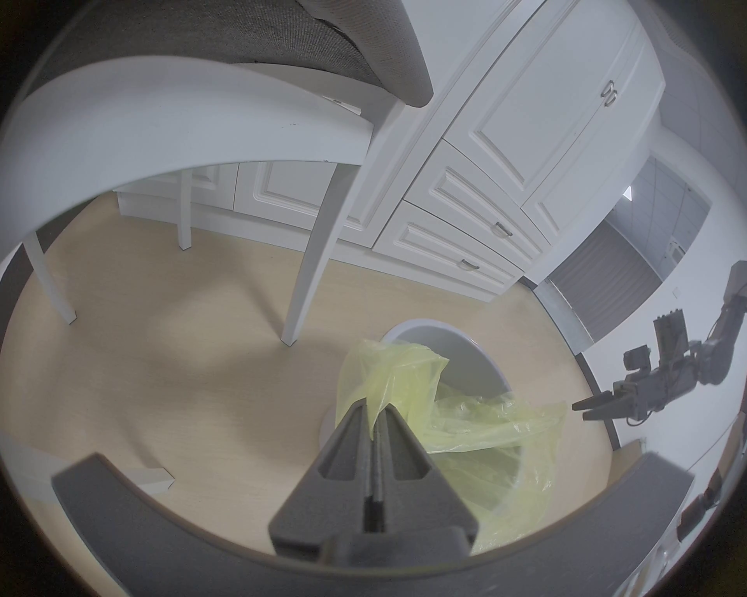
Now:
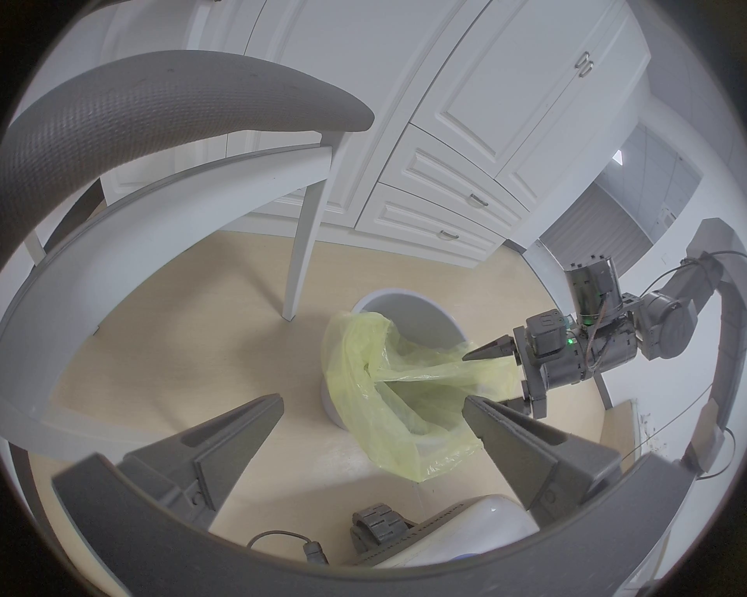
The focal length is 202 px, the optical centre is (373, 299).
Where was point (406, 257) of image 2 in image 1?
[422, 286]
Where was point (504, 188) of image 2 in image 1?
[529, 218]
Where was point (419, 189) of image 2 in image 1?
[445, 213]
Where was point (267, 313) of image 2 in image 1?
[264, 333]
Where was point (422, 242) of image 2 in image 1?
[441, 270]
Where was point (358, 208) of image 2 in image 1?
[378, 226]
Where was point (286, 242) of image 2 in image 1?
[295, 256]
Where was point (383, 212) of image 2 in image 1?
[405, 233]
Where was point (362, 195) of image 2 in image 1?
[384, 212]
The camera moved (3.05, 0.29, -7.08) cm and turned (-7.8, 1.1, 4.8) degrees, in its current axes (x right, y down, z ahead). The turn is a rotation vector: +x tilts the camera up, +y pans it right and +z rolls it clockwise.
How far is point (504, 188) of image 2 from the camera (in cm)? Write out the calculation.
Match in image 1: (529, 218)
Lens distortion: too large to triangulate
Depth by eye ≈ 63.4 cm
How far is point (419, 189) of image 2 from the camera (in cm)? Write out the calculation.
Match in image 1: (445, 213)
Lens distortion: too large to triangulate
Depth by eye ≈ 58.3 cm
